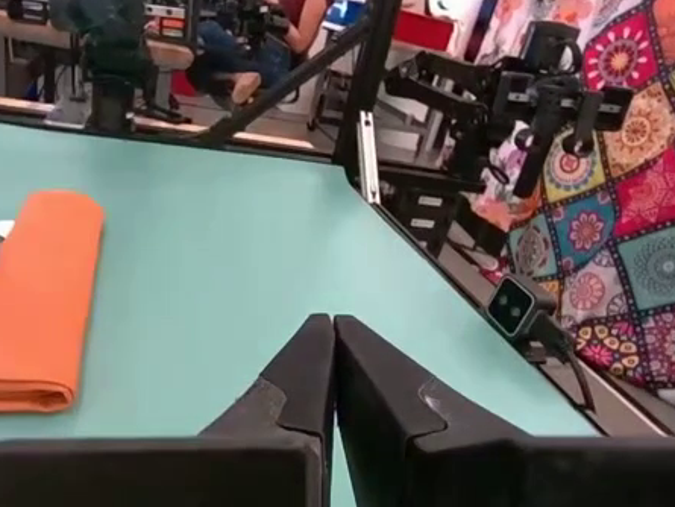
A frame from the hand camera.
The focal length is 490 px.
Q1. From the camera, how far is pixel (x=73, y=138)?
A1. 62.9 centimeters

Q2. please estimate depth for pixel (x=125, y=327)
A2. 35.4 centimeters

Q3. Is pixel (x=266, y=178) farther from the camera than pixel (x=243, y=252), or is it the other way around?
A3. pixel (x=266, y=178)

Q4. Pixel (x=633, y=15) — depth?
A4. 200.8 centimeters

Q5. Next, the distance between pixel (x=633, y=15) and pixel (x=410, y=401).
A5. 243.0 centimeters

